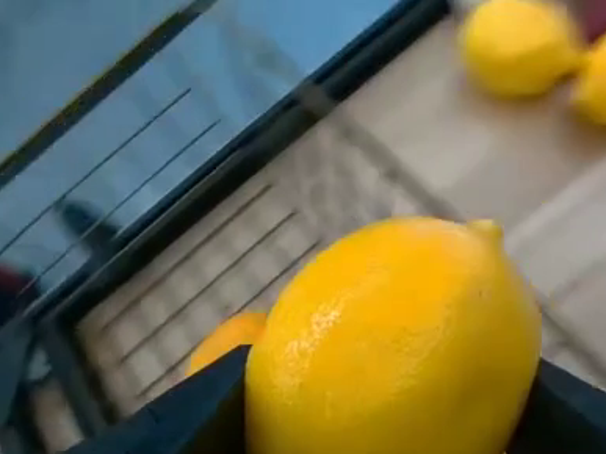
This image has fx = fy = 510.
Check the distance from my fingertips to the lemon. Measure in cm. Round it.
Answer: 3 centimeters
